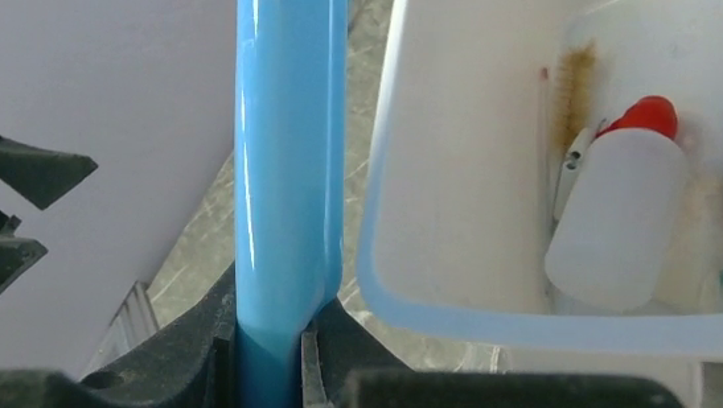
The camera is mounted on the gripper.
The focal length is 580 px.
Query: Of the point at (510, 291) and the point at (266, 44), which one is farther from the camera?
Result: The point at (510, 291) sits farther back.
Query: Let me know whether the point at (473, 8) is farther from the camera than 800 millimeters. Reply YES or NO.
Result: NO
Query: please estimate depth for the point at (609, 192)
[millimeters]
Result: I'd say 371 millimeters.
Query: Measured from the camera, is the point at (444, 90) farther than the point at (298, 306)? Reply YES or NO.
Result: YES
